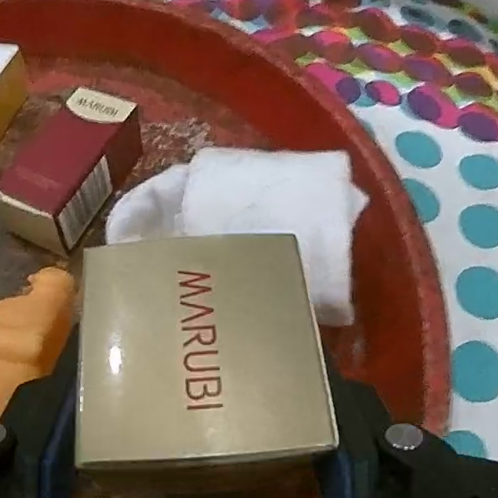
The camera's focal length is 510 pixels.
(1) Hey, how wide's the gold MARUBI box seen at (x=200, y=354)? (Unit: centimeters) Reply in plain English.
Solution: In reality, the gold MARUBI box seen at (x=200, y=354) is 4 cm wide.
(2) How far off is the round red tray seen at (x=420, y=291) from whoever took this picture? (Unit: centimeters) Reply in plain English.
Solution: The depth of the round red tray seen at (x=420, y=291) is 14 cm.
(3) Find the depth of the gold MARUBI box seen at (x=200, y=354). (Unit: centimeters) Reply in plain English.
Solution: From the viewpoint of this photo, the gold MARUBI box seen at (x=200, y=354) is 8 cm away.
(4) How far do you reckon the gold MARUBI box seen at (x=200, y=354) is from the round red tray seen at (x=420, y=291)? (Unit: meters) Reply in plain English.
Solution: The distance separating the gold MARUBI box seen at (x=200, y=354) and the round red tray seen at (x=420, y=291) is roughly 0.09 m.
